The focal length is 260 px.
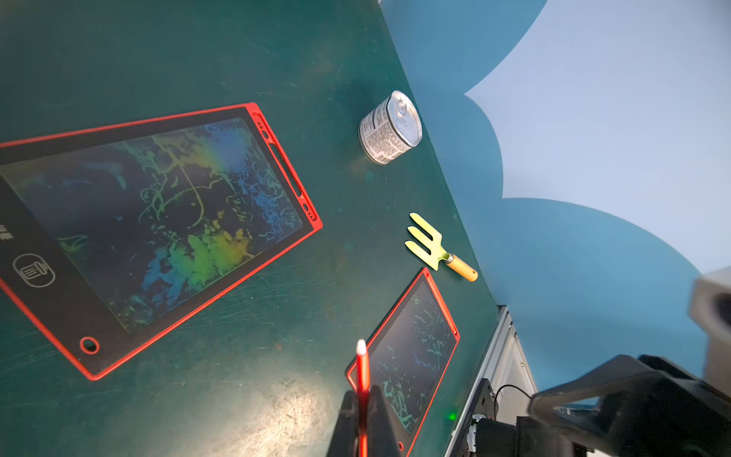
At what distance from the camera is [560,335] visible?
0.585 metres

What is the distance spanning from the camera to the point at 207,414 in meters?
0.197

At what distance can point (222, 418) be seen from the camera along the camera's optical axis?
20.4 centimetres

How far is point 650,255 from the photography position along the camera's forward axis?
0.442 meters

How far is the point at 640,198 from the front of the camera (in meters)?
0.421

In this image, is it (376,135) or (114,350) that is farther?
(376,135)

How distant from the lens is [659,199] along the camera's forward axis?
1.344 feet

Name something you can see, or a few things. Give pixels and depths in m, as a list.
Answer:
- red stylus (362, 366): 0.086 m
- tin can (390, 128): 0.342 m
- small garden fork (435, 247): 0.450 m

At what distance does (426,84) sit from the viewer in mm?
517

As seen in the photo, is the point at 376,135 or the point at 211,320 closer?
the point at 211,320

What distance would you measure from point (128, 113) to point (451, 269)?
474mm

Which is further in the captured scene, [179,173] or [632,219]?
[632,219]

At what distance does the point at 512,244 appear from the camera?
0.558 meters

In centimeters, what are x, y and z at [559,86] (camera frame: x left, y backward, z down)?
(-32.6, -41.9, -24.9)

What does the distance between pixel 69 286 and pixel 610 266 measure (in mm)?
728

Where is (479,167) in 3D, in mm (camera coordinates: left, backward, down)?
(-245, -529, -157)

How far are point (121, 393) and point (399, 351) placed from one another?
0.926 feet

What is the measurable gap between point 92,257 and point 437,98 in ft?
1.844
